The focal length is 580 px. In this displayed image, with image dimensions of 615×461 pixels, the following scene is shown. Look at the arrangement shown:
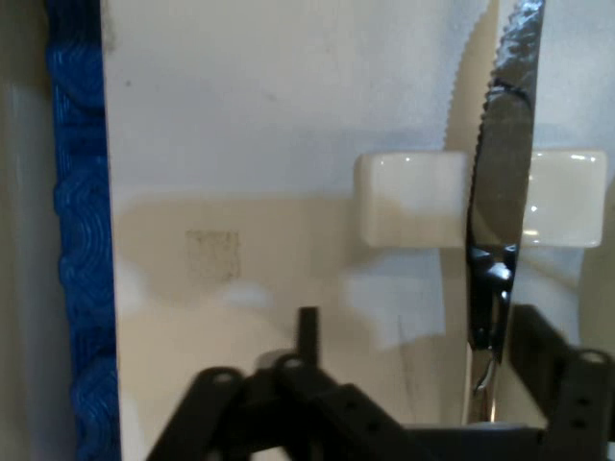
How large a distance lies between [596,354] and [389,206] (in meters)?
0.075

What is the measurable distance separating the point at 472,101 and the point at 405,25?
34mm

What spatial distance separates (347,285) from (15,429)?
1.518 feet

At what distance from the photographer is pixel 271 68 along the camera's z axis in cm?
19.9

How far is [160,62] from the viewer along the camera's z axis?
20.1 cm

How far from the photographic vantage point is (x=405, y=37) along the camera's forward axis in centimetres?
19.5

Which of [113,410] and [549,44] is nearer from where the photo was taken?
[549,44]

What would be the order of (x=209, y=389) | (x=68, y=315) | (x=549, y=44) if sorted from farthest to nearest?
(x=68, y=315), (x=549, y=44), (x=209, y=389)

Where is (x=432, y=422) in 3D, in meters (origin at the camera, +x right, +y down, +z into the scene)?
(0.045, 0.069, 0.211)

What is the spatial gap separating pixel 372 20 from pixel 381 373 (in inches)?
4.83

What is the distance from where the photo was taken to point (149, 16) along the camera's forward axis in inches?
7.85

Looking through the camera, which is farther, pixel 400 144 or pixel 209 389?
pixel 400 144

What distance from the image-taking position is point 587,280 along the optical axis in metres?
0.201

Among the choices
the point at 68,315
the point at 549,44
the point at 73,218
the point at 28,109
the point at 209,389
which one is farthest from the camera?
the point at 28,109

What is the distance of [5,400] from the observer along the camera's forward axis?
0.525m

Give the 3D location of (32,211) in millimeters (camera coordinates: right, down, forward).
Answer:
(-258, -17, 549)

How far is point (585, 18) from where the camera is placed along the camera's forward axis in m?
0.191

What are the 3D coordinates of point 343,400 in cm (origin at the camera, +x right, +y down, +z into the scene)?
(0.7, 3.3, 11.2)

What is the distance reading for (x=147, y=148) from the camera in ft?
0.673

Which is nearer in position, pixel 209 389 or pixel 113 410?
pixel 209 389

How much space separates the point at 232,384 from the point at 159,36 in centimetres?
12.9

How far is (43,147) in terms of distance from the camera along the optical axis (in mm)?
558

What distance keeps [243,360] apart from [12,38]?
436 mm
